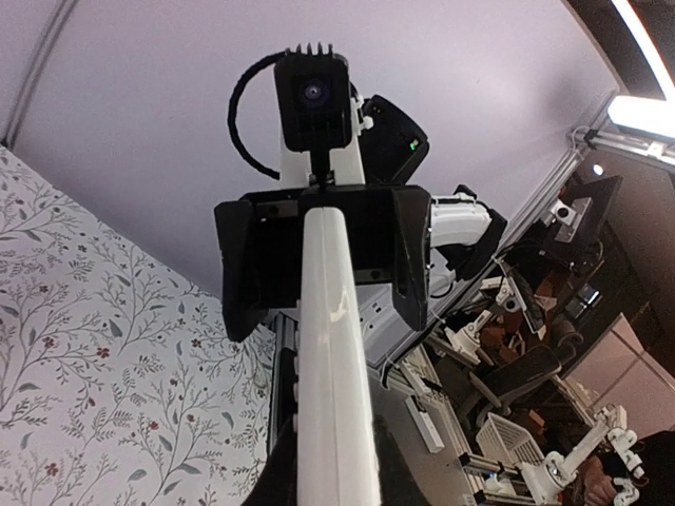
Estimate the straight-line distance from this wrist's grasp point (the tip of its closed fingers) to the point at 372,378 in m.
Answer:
0.751

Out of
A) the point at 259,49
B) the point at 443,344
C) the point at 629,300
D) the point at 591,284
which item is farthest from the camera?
the point at 591,284

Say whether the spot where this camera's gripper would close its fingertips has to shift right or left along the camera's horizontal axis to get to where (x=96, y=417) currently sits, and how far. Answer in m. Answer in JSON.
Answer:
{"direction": "left", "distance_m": 0.265}

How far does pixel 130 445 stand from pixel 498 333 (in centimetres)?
396.4

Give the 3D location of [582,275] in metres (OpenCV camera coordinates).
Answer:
(0.488, 0.055, 0.592)

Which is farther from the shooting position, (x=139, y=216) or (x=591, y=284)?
(x=591, y=284)

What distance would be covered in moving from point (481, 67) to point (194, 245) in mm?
662

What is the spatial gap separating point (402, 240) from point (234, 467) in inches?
15.37

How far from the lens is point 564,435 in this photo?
2.491 metres

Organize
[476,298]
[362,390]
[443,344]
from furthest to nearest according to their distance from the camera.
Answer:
[443,344]
[476,298]
[362,390]

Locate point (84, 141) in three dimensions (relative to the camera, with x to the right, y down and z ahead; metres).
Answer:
(-0.496, -0.211, 0.578)

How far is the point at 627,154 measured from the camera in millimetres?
498

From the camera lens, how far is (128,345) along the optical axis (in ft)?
1.401

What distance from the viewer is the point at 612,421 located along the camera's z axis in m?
0.680

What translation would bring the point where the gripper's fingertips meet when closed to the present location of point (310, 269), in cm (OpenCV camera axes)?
(-0.8, -4.6, 2.4)

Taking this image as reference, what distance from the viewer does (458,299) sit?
0.773 metres

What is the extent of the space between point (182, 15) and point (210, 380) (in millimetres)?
619

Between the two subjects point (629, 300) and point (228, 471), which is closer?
point (228, 471)

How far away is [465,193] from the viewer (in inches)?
18.59

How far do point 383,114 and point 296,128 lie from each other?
0.111 metres

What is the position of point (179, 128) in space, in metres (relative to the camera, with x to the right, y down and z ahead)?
(-0.283, -0.219, 0.595)

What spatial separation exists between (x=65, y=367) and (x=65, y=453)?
112mm

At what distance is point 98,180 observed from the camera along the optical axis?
610 mm

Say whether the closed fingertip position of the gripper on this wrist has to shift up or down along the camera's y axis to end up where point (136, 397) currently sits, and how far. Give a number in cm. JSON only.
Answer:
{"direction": "down", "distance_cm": 13.3}

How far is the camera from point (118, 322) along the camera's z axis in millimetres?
445

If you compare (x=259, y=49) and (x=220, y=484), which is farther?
(x=259, y=49)

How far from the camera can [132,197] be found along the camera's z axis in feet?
2.070
